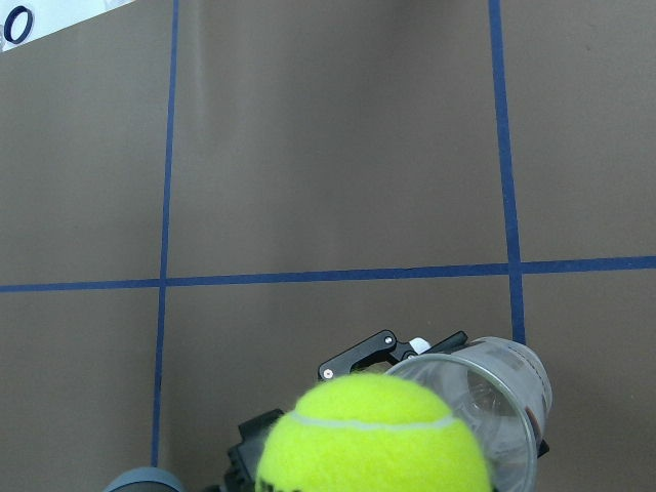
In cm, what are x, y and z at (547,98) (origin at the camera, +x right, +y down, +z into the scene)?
(19.3, -12.8, 41.5)

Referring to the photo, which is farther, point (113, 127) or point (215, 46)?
point (113, 127)

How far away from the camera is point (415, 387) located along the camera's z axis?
0.151 metres

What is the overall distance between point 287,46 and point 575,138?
323 millimetres

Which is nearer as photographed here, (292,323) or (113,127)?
(292,323)

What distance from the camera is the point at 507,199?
419 millimetres

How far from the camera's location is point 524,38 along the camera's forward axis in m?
0.430

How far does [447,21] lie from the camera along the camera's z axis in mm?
463

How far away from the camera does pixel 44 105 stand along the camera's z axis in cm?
72.3

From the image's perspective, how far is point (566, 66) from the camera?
1.350 feet

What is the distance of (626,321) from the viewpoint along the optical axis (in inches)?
14.51

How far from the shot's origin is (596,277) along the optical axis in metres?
0.381

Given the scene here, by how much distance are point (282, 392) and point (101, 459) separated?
27.5 cm

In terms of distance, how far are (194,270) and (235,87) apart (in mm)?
223

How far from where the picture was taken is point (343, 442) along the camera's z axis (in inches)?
5.20

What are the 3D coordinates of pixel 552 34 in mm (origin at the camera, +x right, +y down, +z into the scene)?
(200, -187, 420)

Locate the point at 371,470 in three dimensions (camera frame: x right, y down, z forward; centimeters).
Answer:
(1.2, 6.0, 12.6)

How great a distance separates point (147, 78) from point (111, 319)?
32.2 cm

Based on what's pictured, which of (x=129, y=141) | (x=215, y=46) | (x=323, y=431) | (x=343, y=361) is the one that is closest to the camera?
(x=323, y=431)

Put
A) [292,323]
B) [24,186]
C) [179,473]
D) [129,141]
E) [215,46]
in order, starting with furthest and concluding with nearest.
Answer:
[24,186] > [129,141] > [215,46] > [179,473] > [292,323]

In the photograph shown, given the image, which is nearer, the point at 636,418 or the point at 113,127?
the point at 636,418

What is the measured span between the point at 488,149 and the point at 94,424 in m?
0.566

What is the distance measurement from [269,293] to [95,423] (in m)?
0.299
